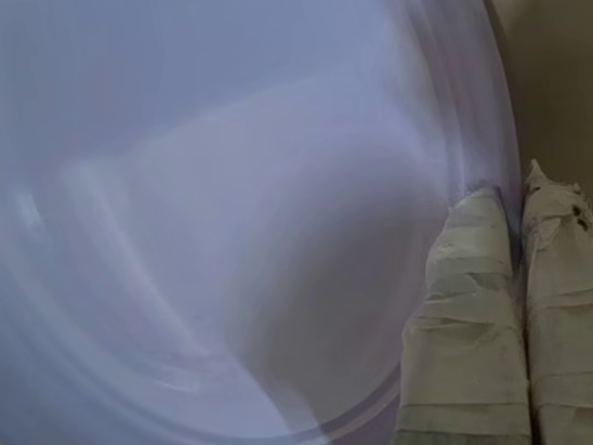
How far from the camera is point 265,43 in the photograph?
178 millimetres

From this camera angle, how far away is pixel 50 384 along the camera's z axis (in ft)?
0.73

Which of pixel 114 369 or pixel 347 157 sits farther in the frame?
pixel 114 369

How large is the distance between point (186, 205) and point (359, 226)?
0.05 metres

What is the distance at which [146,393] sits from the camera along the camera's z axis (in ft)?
0.71

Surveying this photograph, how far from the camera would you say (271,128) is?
187mm

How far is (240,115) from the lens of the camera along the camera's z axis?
190 millimetres

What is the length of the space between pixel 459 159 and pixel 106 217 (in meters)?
0.11

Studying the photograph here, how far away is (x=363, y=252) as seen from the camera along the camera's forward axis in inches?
7.19

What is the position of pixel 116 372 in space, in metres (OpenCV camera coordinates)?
(-0.051, 0.045, 0.221)

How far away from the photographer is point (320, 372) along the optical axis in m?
0.20

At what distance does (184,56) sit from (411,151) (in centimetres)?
6.6

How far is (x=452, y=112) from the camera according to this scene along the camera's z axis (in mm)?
150

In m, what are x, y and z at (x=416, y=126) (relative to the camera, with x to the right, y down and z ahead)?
(0.028, -0.023, 0.162)

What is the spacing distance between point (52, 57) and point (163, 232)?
0.05 meters

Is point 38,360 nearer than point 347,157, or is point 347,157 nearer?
point 347,157

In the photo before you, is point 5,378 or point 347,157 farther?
point 5,378
